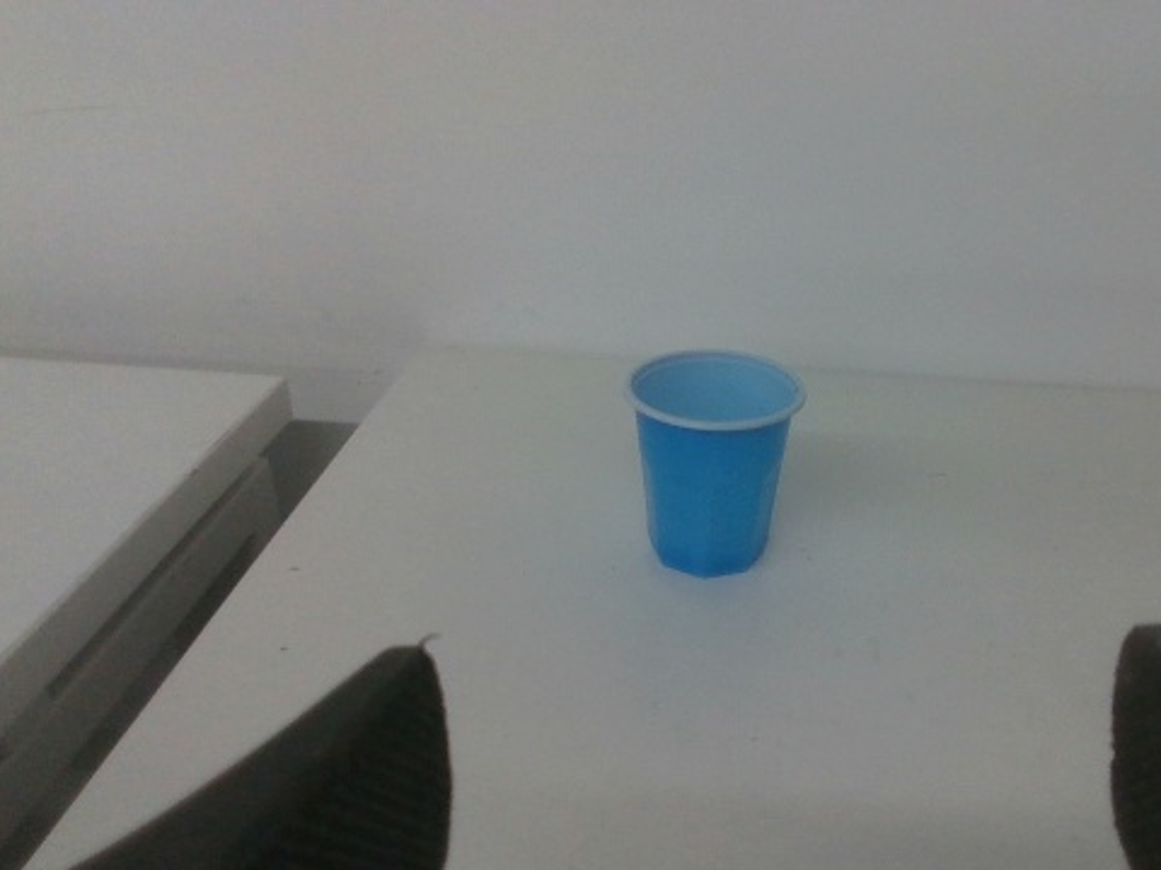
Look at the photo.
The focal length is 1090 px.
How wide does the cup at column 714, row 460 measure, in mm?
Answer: 56
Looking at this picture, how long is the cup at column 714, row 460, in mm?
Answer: 95
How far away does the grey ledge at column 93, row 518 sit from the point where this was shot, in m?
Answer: 0.476
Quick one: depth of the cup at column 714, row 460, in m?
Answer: 0.420
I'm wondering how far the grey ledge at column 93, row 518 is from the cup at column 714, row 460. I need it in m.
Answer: 0.277
